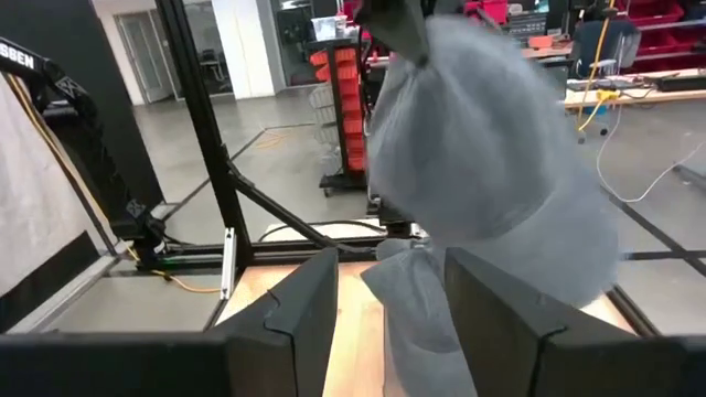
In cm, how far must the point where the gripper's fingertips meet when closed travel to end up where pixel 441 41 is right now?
20.1

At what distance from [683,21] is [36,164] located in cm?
603.7

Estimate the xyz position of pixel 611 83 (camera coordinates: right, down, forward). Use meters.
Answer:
(1.603, -0.731, 2.186)

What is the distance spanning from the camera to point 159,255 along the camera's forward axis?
0.861 m

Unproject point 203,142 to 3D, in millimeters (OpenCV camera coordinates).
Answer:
(-298, -114, 699)

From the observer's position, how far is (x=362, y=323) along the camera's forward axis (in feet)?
2.110

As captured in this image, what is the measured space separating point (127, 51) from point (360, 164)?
4342 millimetres

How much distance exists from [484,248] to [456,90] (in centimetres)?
10.1

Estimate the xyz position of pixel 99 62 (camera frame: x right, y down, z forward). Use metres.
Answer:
(-1.859, -1.011, 2.564)

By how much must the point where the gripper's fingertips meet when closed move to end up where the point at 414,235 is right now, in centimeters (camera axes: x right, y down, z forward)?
(12.3, 5.9, 68.2)

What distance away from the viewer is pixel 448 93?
0.224m

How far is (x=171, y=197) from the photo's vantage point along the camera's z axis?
10.944 ft

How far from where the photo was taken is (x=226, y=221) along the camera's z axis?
2.558 feet

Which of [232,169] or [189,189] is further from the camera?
[189,189]

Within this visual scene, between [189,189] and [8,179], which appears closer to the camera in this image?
[8,179]

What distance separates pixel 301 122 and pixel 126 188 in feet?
15.034

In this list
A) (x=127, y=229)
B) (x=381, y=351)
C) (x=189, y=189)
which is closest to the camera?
(x=381, y=351)

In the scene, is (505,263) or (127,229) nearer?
(505,263)

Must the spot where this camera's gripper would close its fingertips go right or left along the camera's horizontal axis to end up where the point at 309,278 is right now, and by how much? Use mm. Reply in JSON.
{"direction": "left", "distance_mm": 21}

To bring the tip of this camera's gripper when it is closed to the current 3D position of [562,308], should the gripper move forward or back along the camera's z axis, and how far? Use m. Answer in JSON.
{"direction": "back", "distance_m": 0.043}

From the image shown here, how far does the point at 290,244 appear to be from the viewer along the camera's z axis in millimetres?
868

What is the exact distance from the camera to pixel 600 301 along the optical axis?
0.619 m

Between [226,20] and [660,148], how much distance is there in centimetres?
570.8

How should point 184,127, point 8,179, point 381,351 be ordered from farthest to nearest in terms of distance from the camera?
point 184,127 → point 8,179 → point 381,351

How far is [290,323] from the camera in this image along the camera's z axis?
6.2 centimetres

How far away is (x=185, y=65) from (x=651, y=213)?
2.842 m

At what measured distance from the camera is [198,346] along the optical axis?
1.38 inches
